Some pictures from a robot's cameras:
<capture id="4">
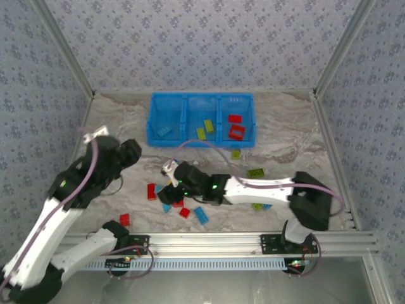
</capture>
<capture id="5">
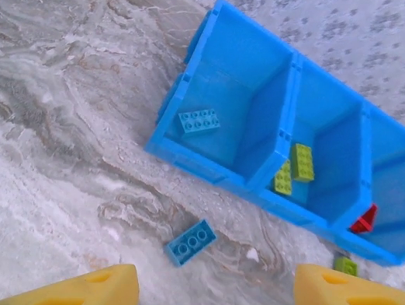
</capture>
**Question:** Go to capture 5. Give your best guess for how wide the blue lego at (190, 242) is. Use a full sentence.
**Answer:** Measured across, the blue lego at (190, 242) comes to 3.2 centimeters.

